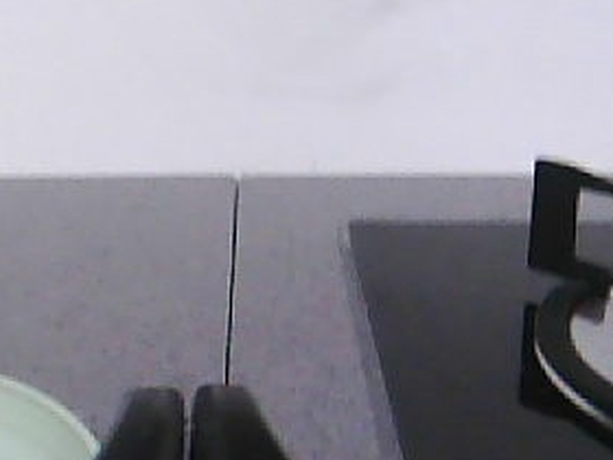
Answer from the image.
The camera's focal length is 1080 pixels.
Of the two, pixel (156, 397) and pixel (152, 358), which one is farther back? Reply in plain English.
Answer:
That would be pixel (152, 358).
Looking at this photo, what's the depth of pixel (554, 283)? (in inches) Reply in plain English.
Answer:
19.2 inches, roughly.
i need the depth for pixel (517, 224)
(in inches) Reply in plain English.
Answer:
Estimated at 22.4 inches.
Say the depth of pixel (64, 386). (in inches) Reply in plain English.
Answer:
It's about 15.5 inches away.
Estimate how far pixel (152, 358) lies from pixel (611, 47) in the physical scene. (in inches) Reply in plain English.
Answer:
The distance is about 14.5 inches.
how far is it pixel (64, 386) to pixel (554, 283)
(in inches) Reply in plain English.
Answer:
I'd say 8.7 inches.
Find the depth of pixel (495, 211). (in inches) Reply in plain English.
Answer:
I'd estimate 23.5 inches.
